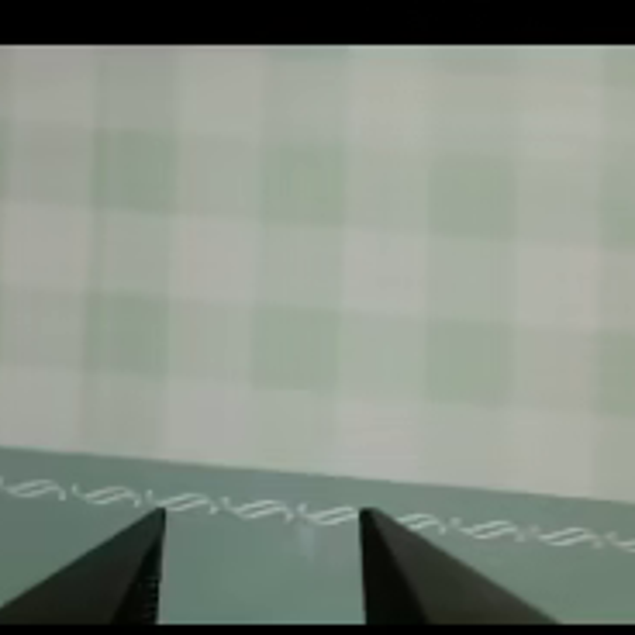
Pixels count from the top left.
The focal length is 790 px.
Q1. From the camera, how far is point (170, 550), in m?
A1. 0.369 m.

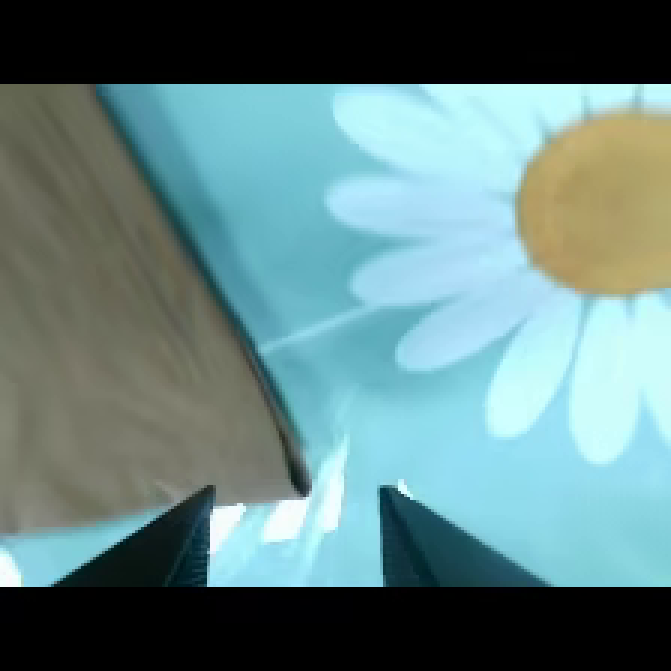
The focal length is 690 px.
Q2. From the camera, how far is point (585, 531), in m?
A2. 0.193 m.

